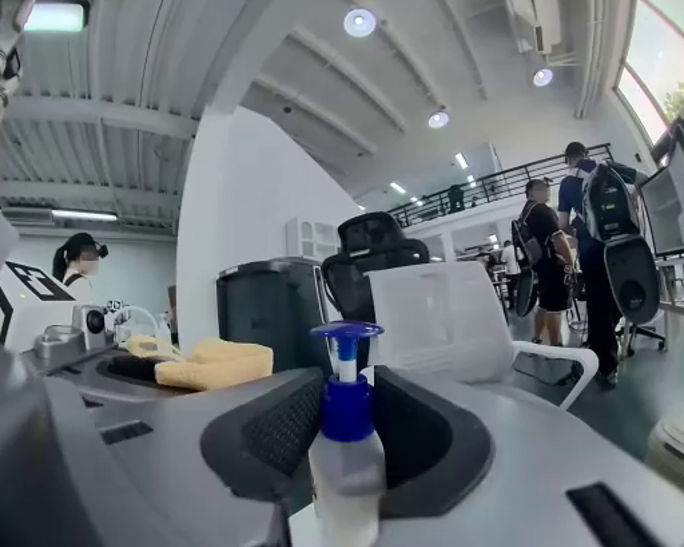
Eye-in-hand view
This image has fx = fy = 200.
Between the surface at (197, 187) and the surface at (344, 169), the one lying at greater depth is the surface at (344, 169).
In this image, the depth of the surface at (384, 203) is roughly 22.3ft.
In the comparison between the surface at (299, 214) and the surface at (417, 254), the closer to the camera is the surface at (417, 254).
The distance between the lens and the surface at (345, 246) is 3.0ft.
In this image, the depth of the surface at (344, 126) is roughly 15.3ft.
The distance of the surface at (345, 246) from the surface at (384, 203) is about 21.3ft.
